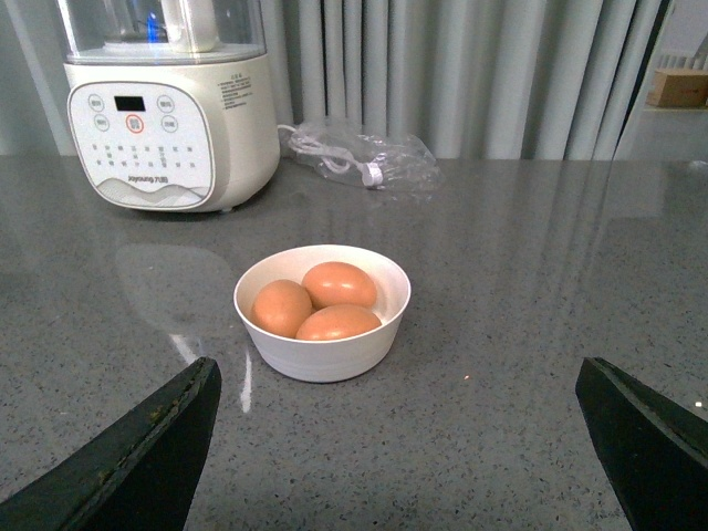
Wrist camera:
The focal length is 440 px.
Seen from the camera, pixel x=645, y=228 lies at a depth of 488mm.
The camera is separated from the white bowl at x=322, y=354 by 258mm.
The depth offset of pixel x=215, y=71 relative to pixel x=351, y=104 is -270mm.
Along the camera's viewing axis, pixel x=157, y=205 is 483mm out.
